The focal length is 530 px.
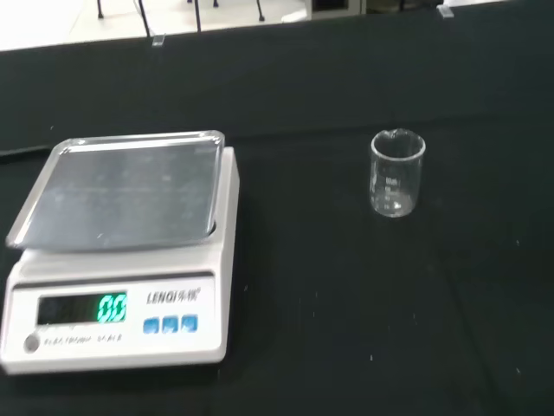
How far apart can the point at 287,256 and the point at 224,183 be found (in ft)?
0.323

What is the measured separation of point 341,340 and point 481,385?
11.5 centimetres

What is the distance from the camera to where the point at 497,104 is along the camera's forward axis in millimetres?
711

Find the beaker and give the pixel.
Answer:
(397, 173)

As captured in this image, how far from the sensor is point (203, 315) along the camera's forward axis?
444 millimetres

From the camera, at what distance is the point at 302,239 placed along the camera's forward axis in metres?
0.551

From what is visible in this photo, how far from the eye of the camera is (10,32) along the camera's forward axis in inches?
109.58

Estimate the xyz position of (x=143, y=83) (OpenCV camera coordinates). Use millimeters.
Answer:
(-210, -194, 821)

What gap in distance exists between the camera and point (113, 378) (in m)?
0.448

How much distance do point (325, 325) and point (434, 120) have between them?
350 millimetres

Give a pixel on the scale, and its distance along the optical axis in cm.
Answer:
[125,250], 47.0 cm

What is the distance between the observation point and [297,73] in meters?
0.812

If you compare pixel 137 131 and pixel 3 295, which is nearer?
pixel 3 295

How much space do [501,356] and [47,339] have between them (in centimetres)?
37.6

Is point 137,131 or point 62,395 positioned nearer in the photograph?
point 62,395

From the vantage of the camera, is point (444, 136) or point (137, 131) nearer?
point (444, 136)

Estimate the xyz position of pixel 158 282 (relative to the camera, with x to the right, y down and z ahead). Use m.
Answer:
(-0.104, 0.063, 0.456)

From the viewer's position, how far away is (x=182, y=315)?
0.445 m

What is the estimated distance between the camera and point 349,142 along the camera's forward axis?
0.672 m
